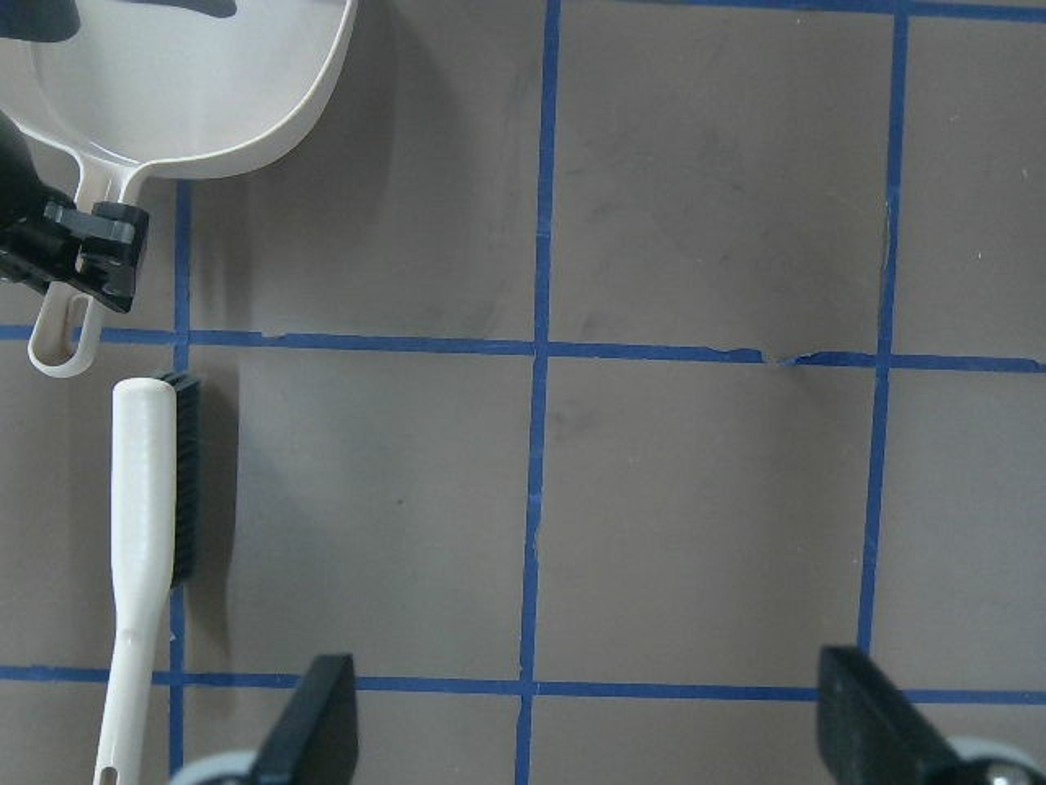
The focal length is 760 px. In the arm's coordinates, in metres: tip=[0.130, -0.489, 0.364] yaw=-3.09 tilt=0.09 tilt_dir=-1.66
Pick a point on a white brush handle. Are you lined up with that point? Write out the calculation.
White brush handle: pixel (143, 401)
Where the gripper would land: (539, 476)
Offset right in the picture ≈ -0.242 m
Offset up in the picture ≈ 0.057 m
Picture right, in the arm's axes = (cos(yaw), sin(yaw)) = (cos(-3.09), sin(-3.09)) = (-0.999, -0.052)
Picture up, in the arm's axes = (-sin(yaw), cos(yaw)) = (0.052, -0.999)
Move = offset right × picture right + offset up × picture up = -0.242 × (-0.999, -0.052) + 0.057 × (0.052, -0.999) = (0.245, -0.044) m
New position = tip + move = (0.130, -0.489) + (0.245, -0.044) = (0.375, -0.533) m
Length of the move = √(0.245² + (-0.044)²) = 0.249 m
Lined up (within 0.02 m)? 0.249 ≥ 0.02, so no
